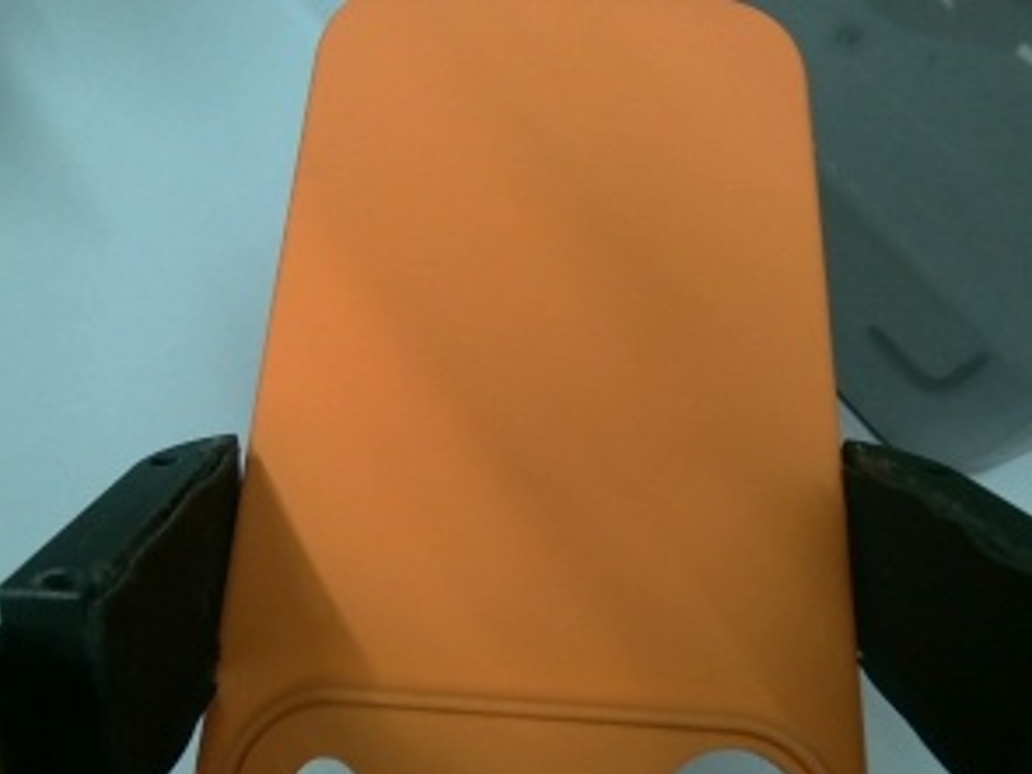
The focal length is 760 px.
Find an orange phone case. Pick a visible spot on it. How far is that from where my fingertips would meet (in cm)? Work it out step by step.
Where the fingertips would meet: at (517, 464), depth: about 11.2 cm
Orange phone case: at (536, 590), depth: about 7.9 cm
Ahead = object depth - fingertip depth = 7.9 - 11.2 = -3.3 cm
Right of the fingertips: about -0.1 cm
Down from the fingertips: about 1.1 cm
Total distance = sqrt(ahead^2 + right^2 + down^2) = sqrt((-3.3)^2 + (-0.1)^2 + 1.1^2) = 3.5 cm
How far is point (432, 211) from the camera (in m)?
0.09
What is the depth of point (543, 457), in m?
0.08
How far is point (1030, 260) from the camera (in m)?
0.19
